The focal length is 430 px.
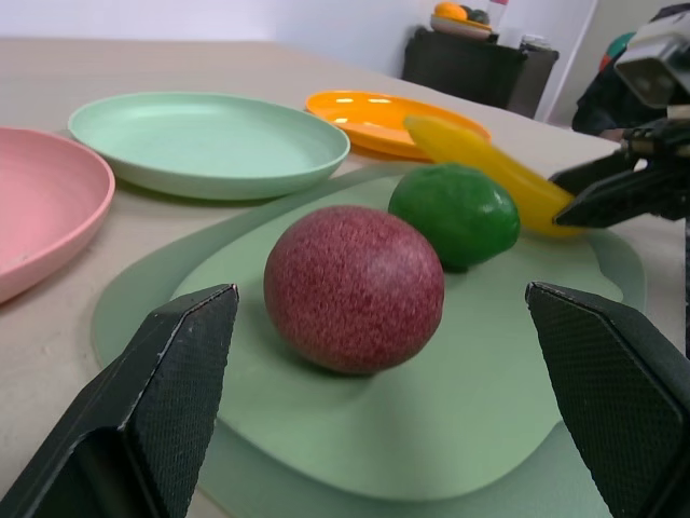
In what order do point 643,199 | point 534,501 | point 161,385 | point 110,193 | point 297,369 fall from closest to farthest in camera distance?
point 161,385 → point 534,501 → point 297,369 → point 110,193 → point 643,199

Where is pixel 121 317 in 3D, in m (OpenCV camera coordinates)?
(-0.087, 0.022, 0.163)

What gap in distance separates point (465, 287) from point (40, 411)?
18.4 cm

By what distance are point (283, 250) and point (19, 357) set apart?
0.10 meters

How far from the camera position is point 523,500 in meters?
0.12

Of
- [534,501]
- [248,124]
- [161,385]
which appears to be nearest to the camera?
[161,385]

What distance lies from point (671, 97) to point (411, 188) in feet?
0.53

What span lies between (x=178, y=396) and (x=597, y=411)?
0.234 ft

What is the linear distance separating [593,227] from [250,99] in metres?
0.30

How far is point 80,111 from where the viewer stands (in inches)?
10.73

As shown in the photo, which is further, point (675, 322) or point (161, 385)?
point (675, 322)

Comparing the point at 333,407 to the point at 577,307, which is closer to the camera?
the point at 577,307

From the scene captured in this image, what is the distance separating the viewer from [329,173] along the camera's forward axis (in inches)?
11.24

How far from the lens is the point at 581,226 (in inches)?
9.86

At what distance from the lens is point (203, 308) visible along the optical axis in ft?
0.27

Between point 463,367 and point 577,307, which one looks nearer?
point 577,307

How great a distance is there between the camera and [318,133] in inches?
14.05

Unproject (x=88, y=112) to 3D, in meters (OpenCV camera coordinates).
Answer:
(-0.173, -0.101, 0.283)

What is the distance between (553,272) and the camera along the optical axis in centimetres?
24.6

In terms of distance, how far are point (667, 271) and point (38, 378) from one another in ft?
1.12

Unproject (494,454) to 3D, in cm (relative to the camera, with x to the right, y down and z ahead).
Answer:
(4.9, 6.3, 13.7)

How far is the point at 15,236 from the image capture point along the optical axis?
7.60 inches

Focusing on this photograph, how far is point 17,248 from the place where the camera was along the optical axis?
0.608 ft
